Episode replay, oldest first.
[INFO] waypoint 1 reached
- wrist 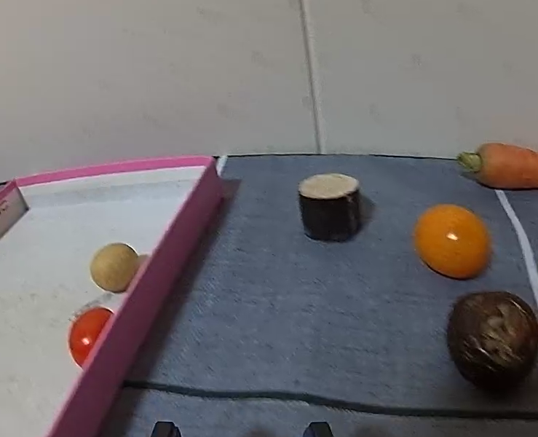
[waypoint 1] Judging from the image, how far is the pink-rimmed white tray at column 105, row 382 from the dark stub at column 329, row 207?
Roughly 14.0 centimetres.
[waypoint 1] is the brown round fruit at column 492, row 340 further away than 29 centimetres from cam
no
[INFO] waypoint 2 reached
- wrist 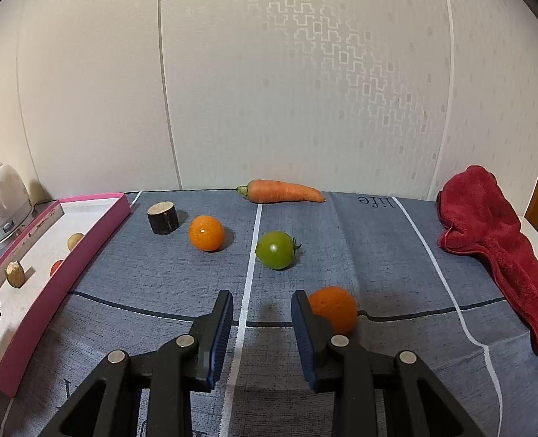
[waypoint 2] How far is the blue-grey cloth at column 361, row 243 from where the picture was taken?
Somewhere near 22.8 centimetres.
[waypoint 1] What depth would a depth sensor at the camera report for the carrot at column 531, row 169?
Around 25.8 centimetres.
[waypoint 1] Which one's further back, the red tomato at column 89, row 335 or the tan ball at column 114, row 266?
The tan ball, by depth.
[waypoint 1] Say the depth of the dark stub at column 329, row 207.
23.4 centimetres, roughly.
